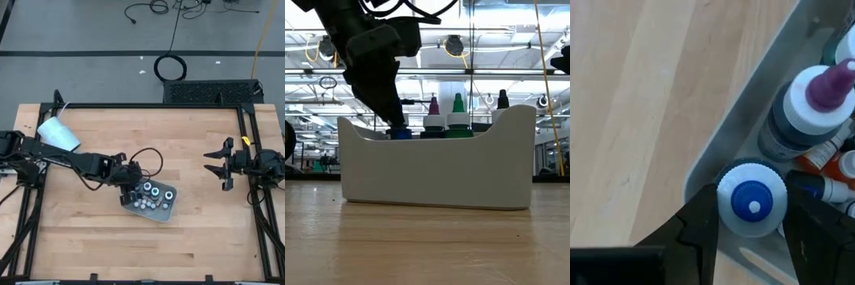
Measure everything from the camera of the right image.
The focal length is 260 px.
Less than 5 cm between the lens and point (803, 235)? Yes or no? No.
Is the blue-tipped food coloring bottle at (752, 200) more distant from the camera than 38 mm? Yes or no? Yes.
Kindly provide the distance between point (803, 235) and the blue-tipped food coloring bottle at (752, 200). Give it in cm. 2 cm.
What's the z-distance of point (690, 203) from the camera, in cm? 8 cm.
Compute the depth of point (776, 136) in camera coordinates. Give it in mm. 130 mm.
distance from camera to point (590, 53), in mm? 235 mm.
